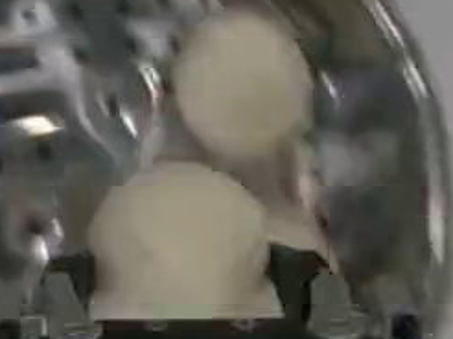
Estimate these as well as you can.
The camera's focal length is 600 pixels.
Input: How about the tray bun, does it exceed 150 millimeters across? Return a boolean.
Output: False
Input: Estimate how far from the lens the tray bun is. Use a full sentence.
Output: From where the picture was taken, the tray bun is about 296 millimeters away.
